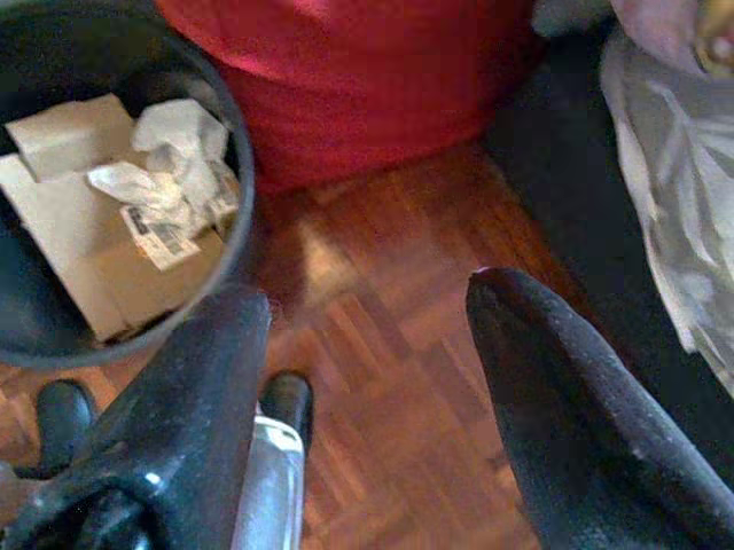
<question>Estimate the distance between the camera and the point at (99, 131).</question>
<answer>Approx. 45.6 centimeters.</answer>
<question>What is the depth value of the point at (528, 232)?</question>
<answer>Approx. 65.2 centimeters.</answer>
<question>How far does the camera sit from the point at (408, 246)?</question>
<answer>Approx. 64.9 centimeters.</answer>
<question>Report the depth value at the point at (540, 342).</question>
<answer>Approx. 7.0 centimeters.</answer>
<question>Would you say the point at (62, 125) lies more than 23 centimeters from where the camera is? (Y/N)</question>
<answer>Y.</answer>
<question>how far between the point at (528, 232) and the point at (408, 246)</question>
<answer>Approx. 17.2 centimeters.</answer>
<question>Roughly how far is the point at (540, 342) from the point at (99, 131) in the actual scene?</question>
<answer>Approx. 50.6 centimeters.</answer>
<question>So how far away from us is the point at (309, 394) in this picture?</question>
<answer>Approx. 60.2 centimeters.</answer>
